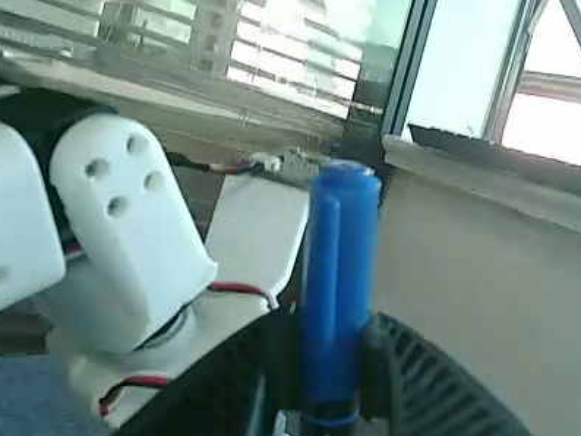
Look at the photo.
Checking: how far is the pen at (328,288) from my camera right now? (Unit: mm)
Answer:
115 mm
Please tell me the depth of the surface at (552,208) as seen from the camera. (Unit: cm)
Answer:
53.1 cm
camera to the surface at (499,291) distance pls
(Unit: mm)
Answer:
607 mm
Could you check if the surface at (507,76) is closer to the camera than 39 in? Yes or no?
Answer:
yes
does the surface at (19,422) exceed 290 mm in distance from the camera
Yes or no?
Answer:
yes
